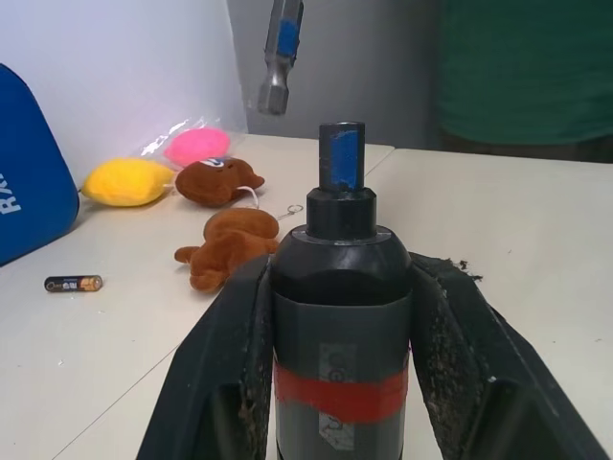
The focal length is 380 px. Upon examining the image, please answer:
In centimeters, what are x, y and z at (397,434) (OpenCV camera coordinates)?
(2.3, 5.2, 9.6)

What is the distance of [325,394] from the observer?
8.5cm

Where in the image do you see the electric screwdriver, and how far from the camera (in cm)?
(341, 325), 8.0 cm

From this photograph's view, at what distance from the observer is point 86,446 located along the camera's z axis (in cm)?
21.3

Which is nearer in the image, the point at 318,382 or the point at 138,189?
the point at 318,382

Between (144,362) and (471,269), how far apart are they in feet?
0.875

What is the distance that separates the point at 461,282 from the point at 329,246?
0.027 m

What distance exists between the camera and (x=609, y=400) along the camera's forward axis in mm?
203

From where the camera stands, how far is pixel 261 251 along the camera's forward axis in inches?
12.46

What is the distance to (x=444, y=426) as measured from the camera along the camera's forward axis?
0.071 meters

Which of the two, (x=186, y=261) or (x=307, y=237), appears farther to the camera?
(x=186, y=261)

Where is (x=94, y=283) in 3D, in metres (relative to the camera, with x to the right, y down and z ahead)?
(-0.194, 0.048, 0.346)

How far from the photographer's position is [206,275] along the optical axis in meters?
0.308

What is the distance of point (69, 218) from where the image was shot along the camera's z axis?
461 millimetres

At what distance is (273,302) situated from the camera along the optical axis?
87mm

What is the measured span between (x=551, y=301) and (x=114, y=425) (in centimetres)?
30.6

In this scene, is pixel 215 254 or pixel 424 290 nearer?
pixel 424 290

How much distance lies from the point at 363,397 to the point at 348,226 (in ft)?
0.127
